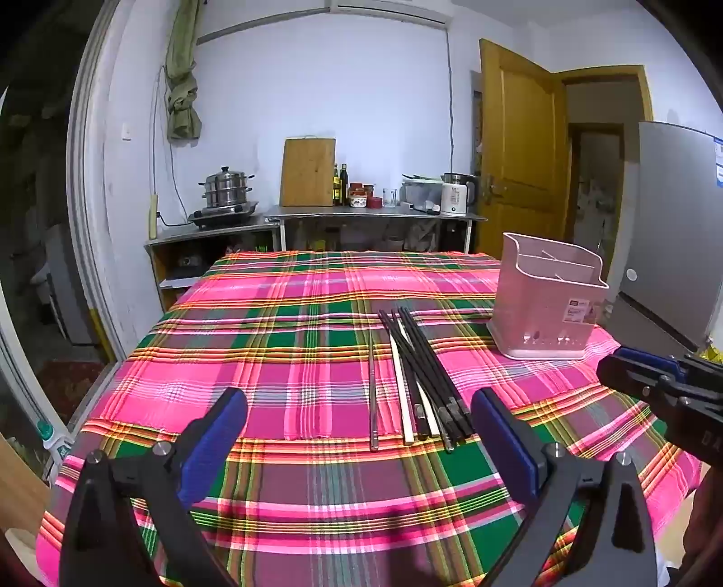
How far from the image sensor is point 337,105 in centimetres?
137.8

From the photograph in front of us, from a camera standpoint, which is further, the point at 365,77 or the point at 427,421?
the point at 365,77

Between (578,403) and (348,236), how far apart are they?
1560 millimetres

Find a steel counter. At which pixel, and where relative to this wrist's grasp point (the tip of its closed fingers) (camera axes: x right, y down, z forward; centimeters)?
(374, 214), offset (8.4, -49.5, 114.9)

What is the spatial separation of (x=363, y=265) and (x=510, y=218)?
1412 mm

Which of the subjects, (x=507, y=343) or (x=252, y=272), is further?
(x=252, y=272)

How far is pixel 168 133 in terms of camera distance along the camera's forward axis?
111.5 cm

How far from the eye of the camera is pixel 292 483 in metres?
0.172

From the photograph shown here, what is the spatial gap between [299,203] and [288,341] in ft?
4.693

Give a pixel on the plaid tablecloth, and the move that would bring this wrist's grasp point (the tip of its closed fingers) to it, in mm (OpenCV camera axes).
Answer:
(280, 342), offset (-94, 5, 201)

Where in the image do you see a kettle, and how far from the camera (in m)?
(457, 193), 1.304 m

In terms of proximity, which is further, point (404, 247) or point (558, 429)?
point (404, 247)

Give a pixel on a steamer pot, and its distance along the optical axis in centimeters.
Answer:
(225, 187), 121.3 centimeters

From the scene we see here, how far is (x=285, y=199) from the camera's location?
1560 mm

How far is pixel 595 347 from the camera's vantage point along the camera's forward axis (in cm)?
30.6

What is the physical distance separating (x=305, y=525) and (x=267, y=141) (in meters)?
1.801

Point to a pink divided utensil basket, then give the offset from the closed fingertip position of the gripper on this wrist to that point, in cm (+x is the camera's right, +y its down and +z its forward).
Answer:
(547, 307), offset (22.4, -3.8, 14.3)

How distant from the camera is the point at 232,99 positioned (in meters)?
1.223

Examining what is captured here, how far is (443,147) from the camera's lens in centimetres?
158.8

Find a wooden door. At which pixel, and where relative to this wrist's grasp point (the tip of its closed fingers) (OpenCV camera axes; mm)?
(519, 149), offset (1016, -1044, 1180)

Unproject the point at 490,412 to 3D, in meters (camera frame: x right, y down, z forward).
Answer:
(0.048, 0.037, 0.087)

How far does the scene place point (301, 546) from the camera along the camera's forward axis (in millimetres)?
126

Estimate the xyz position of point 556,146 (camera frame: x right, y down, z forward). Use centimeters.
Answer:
(139.7, -115.8, 132.0)
